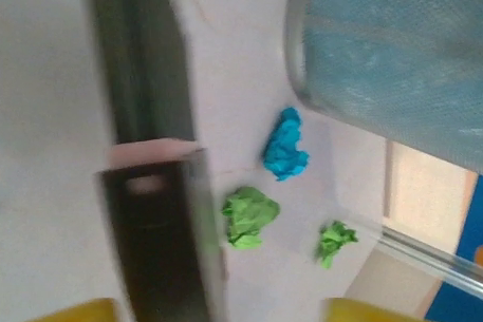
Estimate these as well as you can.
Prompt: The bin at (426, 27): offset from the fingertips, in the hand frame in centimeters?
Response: Right 13.0 cm, up 3.7 cm and forward 20.2 cm

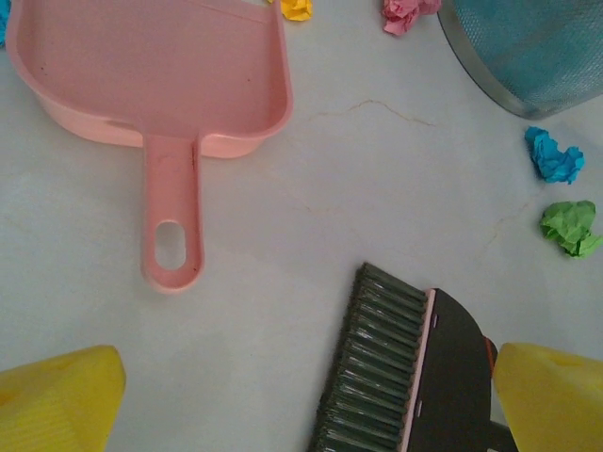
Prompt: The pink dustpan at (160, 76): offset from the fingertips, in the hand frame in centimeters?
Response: Left 8.6 cm, up 5.7 cm and forward 16.3 cm

